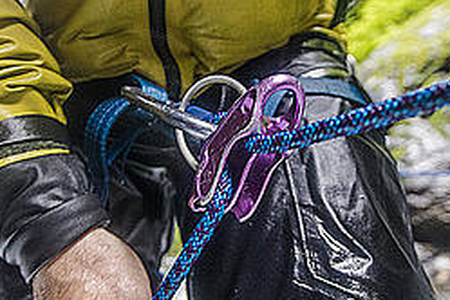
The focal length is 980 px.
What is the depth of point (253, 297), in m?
0.812
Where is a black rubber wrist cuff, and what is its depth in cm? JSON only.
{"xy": [35, 208], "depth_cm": 74.9}
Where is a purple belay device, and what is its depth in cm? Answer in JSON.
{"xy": [235, 150], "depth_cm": 70.6}
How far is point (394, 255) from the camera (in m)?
0.810
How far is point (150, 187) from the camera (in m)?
1.003
